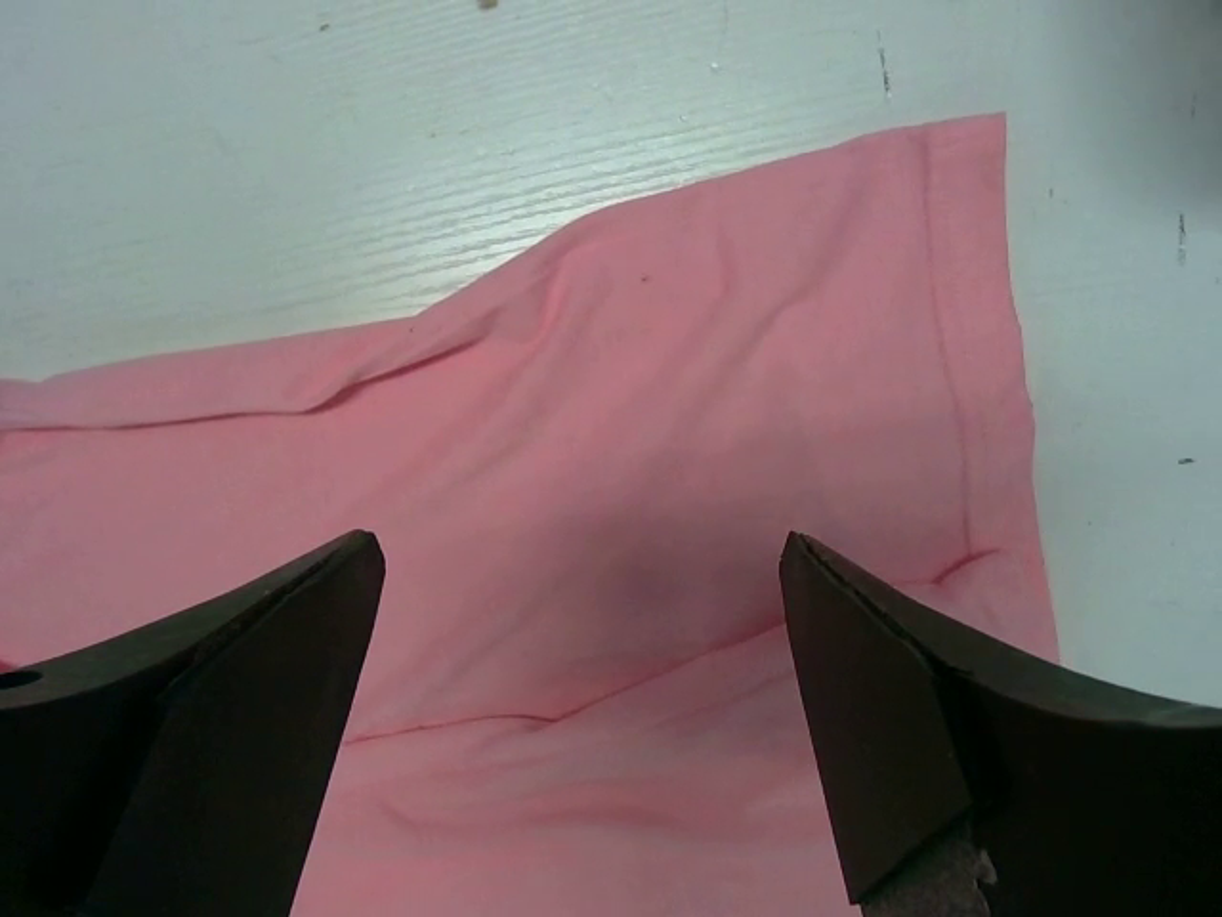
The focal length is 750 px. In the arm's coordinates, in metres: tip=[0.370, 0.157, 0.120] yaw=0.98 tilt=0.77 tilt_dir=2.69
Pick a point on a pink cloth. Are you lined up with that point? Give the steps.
Pink cloth: at (583, 449)
Where the gripper would land if lowered vertically: (634, 480)
Gap right in the image ≈ -0.018 m
Gap up in the image ≈ 0.010 m
Image right, in the arm's axes = (cos(yaw), sin(yaw)) = (cos(0.98), sin(0.98)) = (0.557, 0.830)
Image up, in the arm's axes = (-sin(yaw), cos(yaw)) = (-0.830, 0.557)
Move = gap right × image right + gap up × image up = -0.018 × (0.557, 0.830) + 0.010 × (-0.830, 0.557) = (-0.018, -0.009) m
Goal = tip + move = (0.370, 0.157) + (-0.018, -0.009) = (0.352, 0.148) m
Length of the move = √((-0.018)² + (-0.009)²) = 0.02012 m
Lined up (within 0.02 m)? 0.02012 ≥ 0.02, so no
